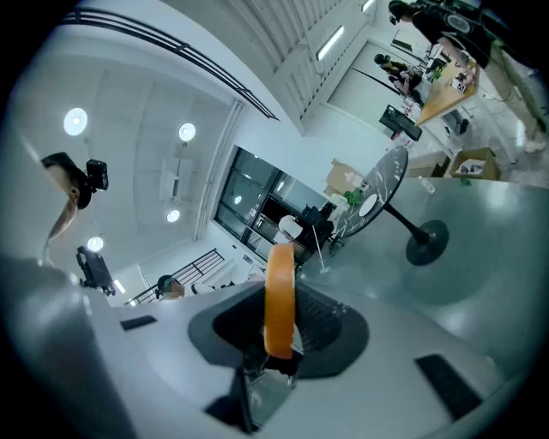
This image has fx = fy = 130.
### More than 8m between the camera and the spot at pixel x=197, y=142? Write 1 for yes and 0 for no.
0

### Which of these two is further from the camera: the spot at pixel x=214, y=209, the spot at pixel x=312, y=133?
spot at pixel x=214, y=209

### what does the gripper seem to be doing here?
it seems to be holding or reaching for an upright orange object over a pale surface.

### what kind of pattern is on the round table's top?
it's dark with pale, marble-like streaks.

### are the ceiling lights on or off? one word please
on

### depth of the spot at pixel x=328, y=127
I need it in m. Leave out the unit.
2.65

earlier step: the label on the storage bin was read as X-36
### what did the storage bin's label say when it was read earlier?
the label was read as X-36.

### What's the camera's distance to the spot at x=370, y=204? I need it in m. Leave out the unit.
0.56

